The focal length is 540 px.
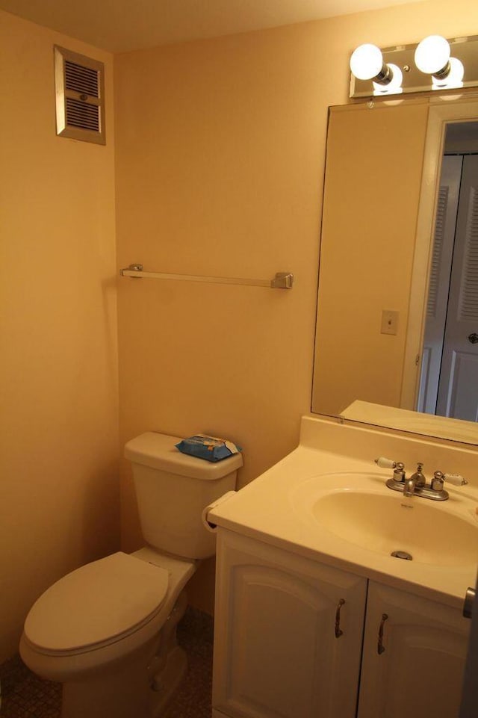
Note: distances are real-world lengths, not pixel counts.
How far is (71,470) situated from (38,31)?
1.52 meters

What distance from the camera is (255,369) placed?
73.2 inches

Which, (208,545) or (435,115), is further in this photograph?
(208,545)

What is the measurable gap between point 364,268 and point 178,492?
3.17 ft

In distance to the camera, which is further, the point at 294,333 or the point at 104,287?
the point at 104,287

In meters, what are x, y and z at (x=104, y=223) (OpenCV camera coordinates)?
(-0.52, -0.52, 2.06)

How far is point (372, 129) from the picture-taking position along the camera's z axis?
1.54 metres

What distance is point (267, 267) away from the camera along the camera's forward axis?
69.9 inches

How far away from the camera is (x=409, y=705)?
3.73 feet

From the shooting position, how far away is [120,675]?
1611mm

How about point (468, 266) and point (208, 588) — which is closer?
point (468, 266)

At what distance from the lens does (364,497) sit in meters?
1.48

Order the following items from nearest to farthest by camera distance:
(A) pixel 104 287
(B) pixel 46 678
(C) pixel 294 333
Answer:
(B) pixel 46 678 < (C) pixel 294 333 < (A) pixel 104 287

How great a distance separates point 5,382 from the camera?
1.78 meters

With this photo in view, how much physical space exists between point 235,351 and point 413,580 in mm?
1009

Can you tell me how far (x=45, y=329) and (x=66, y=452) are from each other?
482mm

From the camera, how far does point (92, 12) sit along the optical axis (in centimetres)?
161

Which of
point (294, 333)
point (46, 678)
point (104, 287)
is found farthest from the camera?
point (104, 287)

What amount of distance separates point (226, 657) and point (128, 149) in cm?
172

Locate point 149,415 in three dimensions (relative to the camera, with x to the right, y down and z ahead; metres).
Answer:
(-0.36, 0.23, 2.15)

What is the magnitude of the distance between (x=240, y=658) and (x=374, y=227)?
1240mm

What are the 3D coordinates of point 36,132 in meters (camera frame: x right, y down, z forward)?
(-0.67, -0.74, 1.76)

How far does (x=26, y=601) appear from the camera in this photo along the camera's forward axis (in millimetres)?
1939
